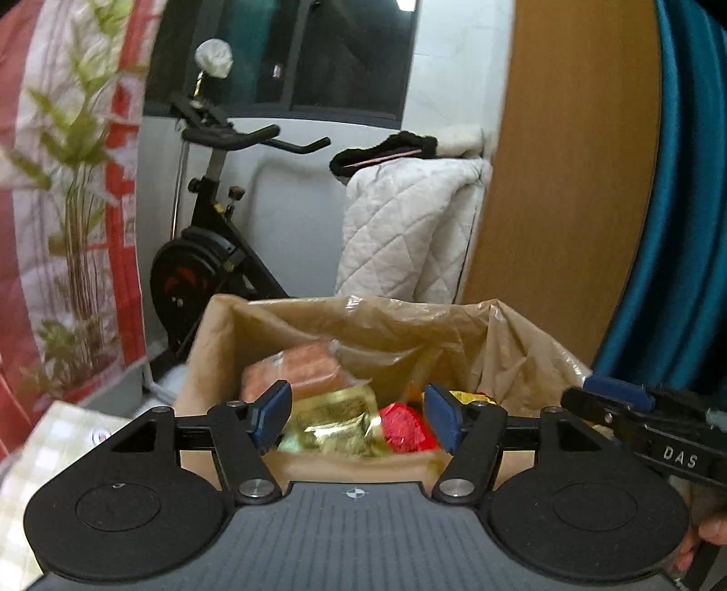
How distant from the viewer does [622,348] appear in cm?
52.6

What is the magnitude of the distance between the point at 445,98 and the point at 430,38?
257 millimetres

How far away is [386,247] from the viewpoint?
715 millimetres

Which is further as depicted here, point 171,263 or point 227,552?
point 171,263

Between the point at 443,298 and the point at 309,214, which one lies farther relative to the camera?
the point at 309,214

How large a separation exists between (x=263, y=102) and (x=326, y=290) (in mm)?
940

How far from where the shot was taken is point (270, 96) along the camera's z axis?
4.277 ft

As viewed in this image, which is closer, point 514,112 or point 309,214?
point 514,112

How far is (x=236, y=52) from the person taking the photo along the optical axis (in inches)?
49.37

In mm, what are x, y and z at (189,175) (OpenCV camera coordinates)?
(-790, -607, 1321)

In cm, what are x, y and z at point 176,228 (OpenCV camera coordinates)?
(-82.5, -35.7, 132.1)

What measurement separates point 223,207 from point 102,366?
65.2 cm

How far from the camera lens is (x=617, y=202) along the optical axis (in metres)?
0.46

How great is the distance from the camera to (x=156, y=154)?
1138 mm

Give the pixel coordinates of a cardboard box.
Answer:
[214,337]

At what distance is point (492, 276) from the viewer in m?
0.56

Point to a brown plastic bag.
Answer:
(391, 328)

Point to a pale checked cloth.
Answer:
(41, 459)

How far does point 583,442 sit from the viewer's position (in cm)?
7.3

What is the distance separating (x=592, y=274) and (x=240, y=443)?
2.090 feet
